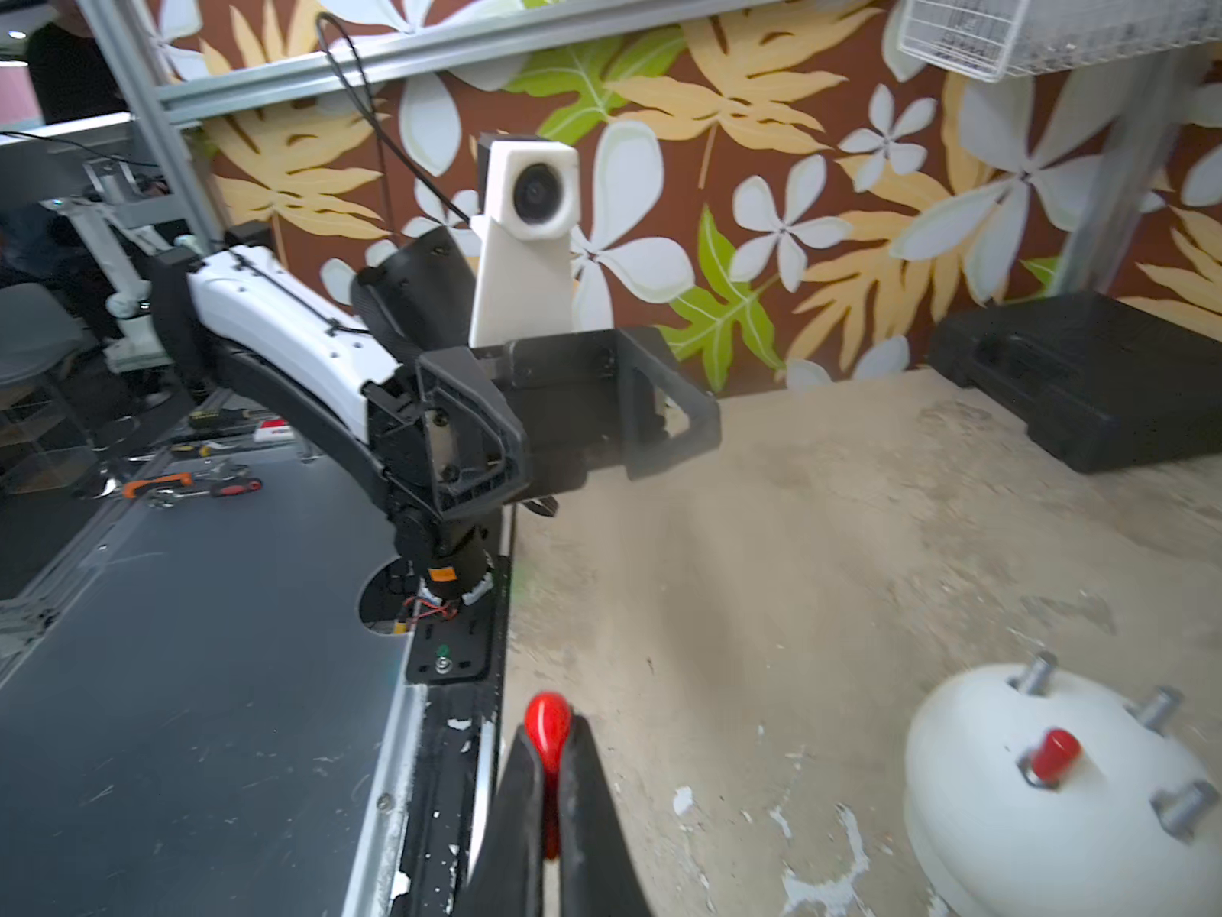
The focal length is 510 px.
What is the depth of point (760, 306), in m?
0.676
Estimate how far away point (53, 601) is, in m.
0.591
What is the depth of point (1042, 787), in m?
0.219
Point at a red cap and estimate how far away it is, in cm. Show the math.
Location: (1058, 753)
Edges: (1036, 779), (1071, 734)
Apparent size = sqrt((1071 - 1036)^2 + (779 - 734)^2) = 57 px
Physical size ≈ 2.4 cm
Distance = focal length * physical size / apparent size = 510 * 2.4 / 57 = 21.5 cm
